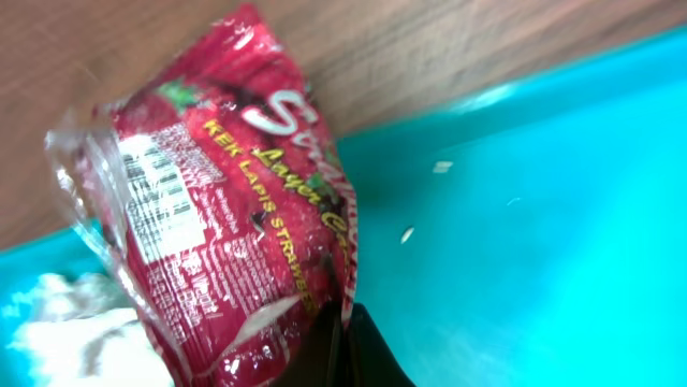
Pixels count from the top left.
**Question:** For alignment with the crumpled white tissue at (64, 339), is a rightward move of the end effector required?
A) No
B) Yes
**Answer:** A

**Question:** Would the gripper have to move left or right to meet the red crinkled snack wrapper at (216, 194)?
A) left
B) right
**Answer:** A

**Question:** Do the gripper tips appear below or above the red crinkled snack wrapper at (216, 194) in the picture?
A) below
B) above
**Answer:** A

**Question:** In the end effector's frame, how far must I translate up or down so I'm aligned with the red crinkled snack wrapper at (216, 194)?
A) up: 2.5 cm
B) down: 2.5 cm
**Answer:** A

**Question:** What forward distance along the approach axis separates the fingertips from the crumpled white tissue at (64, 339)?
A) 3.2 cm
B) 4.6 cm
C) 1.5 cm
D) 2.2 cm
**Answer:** B

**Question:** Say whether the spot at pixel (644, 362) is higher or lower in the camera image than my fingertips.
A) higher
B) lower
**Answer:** B

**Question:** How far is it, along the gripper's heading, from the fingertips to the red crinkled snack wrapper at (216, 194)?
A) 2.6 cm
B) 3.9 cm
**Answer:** A

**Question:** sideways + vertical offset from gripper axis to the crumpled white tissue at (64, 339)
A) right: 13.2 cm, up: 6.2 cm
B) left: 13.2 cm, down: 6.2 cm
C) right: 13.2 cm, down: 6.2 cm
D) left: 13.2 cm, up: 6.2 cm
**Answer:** B

